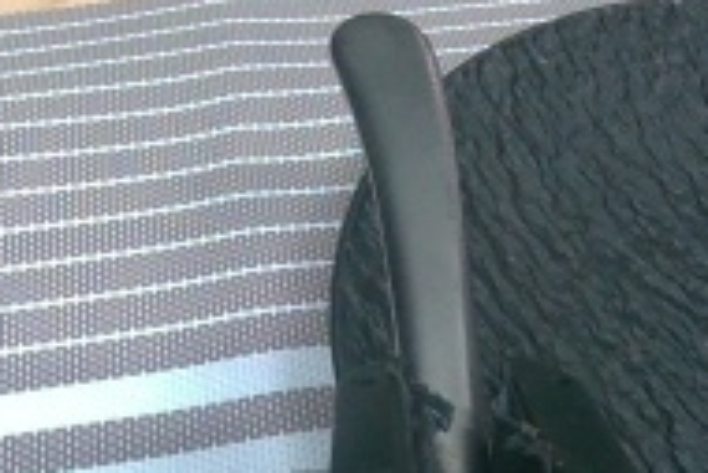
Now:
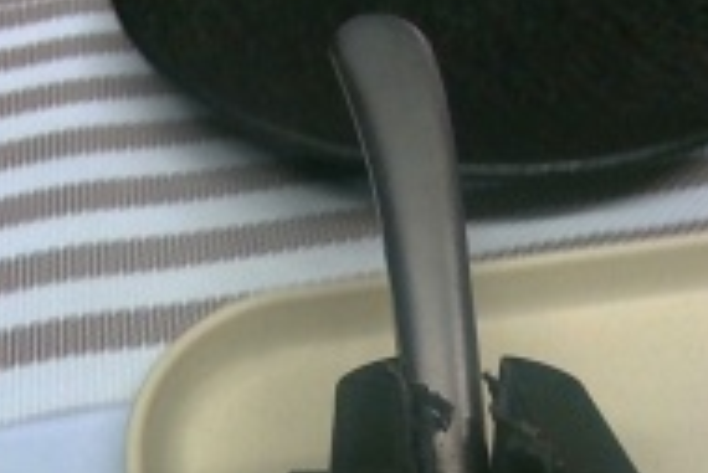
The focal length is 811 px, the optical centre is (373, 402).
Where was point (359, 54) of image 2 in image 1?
moved
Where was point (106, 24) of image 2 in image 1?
[307, 371]
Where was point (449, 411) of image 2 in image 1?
moved
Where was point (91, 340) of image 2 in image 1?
out of view
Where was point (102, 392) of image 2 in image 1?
out of view
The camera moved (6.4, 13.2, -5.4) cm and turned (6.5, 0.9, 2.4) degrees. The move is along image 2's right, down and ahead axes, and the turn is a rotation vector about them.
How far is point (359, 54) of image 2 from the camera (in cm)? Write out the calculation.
In image 1: it moved, so can't triangulate
Depth ≈ 13.2 cm
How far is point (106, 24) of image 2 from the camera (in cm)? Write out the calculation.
In image 1: (307, 371)
Lens distortion: small
Corrected for the turn = (307, 371) rotated by (-6.5, -0.9, -2.4) degrees = (295, 466)
Disparity in y = 466 − 24 = 442 px
Pixels from centre = 466 − 402 = 64 px
Depth = (focal length × move down − pixels from centre × move ahead) / disparity = (811 × 13.2 − 64 × (-5.4)) / 442 = (10705.2 − (-345.6)) / 442 = 11050.8 / 442 = 25.0 cm
